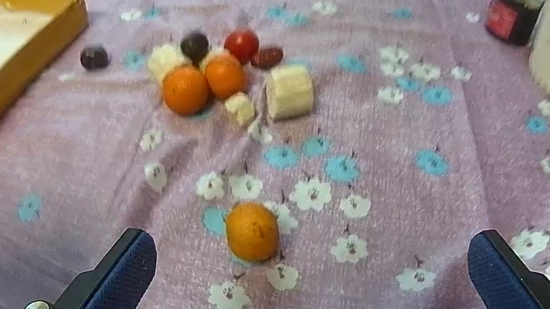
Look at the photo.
> Could you tell me the width of the lone orange?
28 millimeters
> Depth comparison between the lone orange and the dark plum: which is farther?
The dark plum
> the depth at the red tomato-like fruit?
299 millimeters
> Estimate the real-world distance between the red tomato-like fruit located at [241, 45] and the lone orange located at [252, 231].
171 millimeters
